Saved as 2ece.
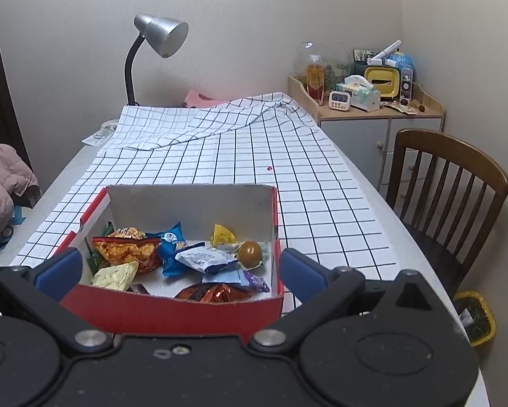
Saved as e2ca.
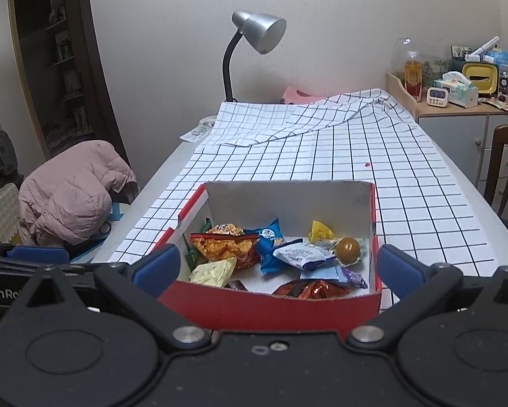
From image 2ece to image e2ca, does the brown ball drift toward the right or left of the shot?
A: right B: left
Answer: A: right
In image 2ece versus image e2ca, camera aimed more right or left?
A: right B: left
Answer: A: right
